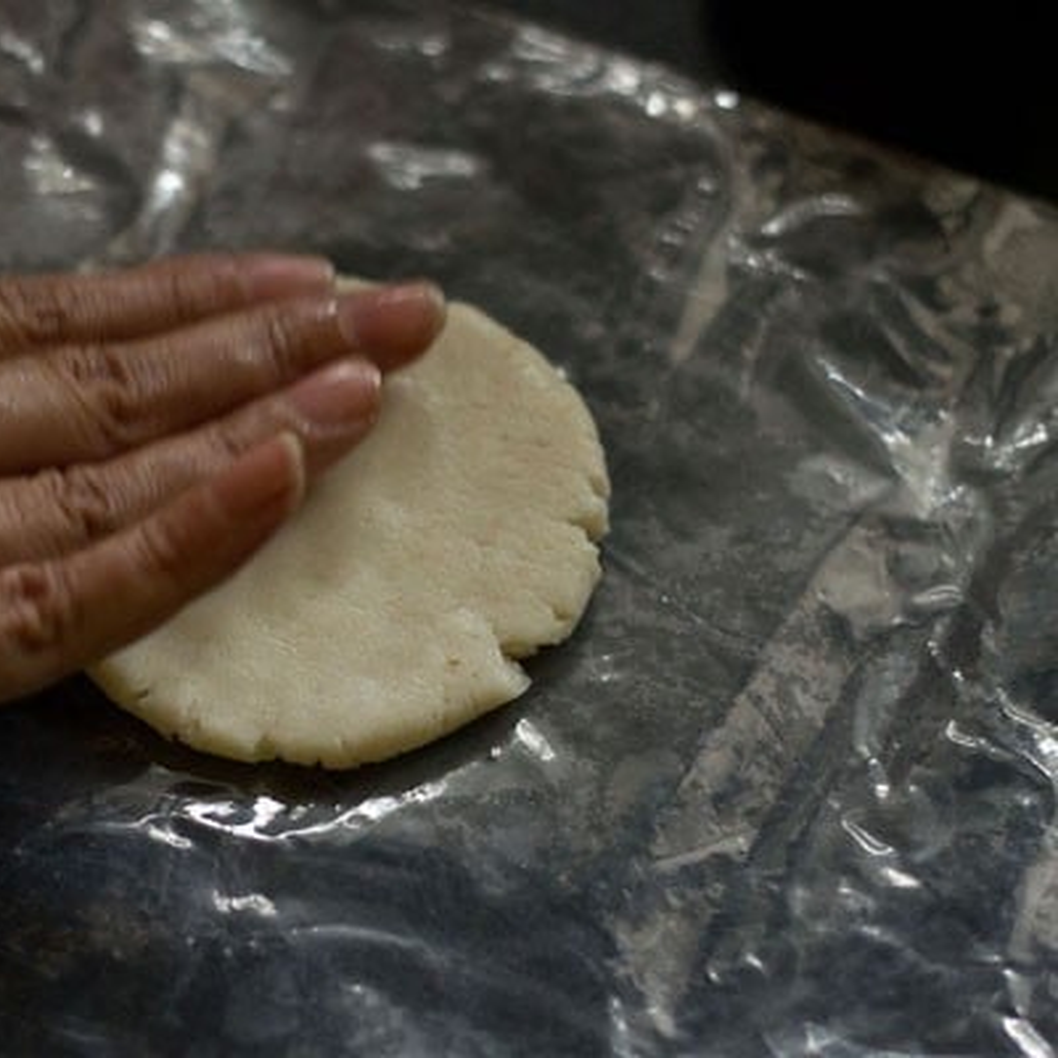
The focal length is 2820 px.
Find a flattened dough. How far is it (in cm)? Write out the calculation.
Position in the image: (398, 575)
Opposite edges: (191, 744), (583, 406)
Size in the image = sqrt((583 - 191)^2 + (744 - 406)^2) = 518 px
Actual size: about 6.8 cm
Distance from the camera = focal length * actual size / size in the image = 2820 * 6.8 / 518 = 37.0 cm
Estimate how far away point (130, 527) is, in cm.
34.3
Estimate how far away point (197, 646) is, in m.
0.367
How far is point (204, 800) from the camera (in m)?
0.363
